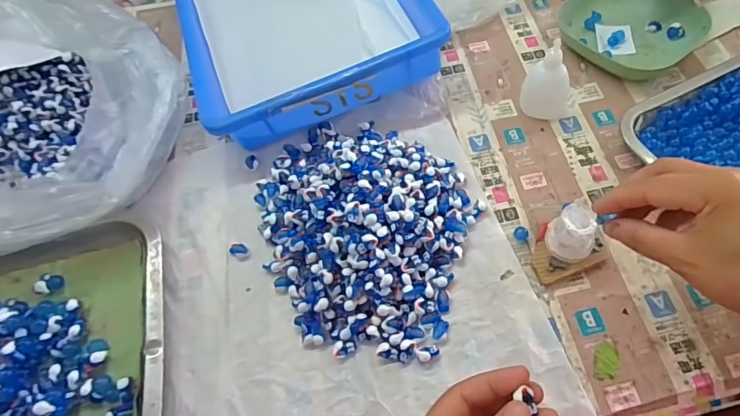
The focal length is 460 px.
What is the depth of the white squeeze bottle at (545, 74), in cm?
44.9
